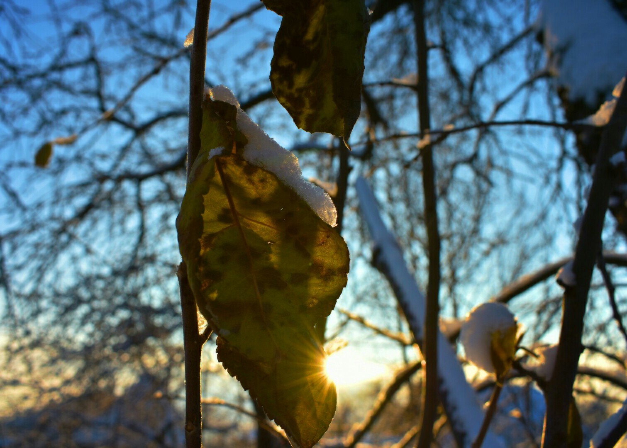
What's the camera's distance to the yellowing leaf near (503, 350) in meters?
About 0.272m.
